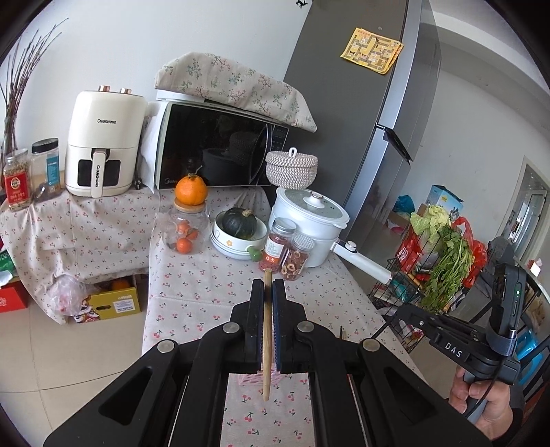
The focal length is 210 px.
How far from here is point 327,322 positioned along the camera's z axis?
1.554 feet

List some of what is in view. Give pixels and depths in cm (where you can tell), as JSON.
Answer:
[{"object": "doorway", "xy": [531, 209]}, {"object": "wooden chopstick", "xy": [267, 344]}, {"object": "white wall", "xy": [165, 37]}, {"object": "tall grey fridge", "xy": [364, 130], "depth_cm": 69.3}]

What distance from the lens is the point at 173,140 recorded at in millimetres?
475

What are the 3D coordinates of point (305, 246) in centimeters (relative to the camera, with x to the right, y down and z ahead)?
(9.2, 3.5, 52.3)

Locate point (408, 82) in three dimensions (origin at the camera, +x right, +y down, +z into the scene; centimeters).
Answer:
(52.6, -56.3, 51.1)

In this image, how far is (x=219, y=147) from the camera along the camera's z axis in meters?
0.592

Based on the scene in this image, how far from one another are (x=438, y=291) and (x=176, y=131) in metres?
0.827

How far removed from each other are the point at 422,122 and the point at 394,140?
580mm

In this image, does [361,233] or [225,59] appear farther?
[361,233]

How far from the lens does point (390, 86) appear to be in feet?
1.837

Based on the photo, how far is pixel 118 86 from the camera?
0.474 m

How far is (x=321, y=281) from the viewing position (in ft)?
1.998

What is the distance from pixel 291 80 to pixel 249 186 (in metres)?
0.618

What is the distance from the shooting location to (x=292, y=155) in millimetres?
647

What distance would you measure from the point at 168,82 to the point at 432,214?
2.514 ft

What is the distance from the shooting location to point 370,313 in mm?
534

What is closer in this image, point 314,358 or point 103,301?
point 314,358

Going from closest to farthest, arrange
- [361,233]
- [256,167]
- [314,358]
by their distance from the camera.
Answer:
[314,358] → [256,167] → [361,233]
